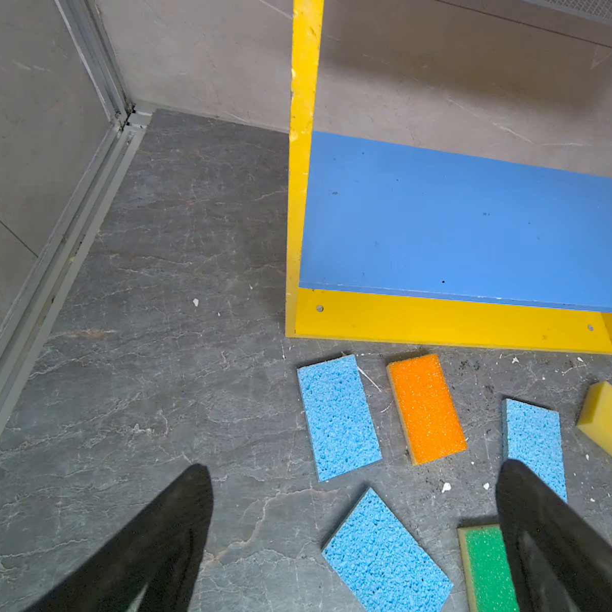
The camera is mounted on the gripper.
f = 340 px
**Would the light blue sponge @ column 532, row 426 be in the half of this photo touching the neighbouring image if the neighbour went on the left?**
no

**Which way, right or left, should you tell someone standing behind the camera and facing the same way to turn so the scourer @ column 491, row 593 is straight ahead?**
right

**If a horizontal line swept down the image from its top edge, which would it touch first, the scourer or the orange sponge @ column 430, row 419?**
the orange sponge

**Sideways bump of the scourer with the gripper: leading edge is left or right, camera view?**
right

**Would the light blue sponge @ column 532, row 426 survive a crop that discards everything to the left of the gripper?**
yes

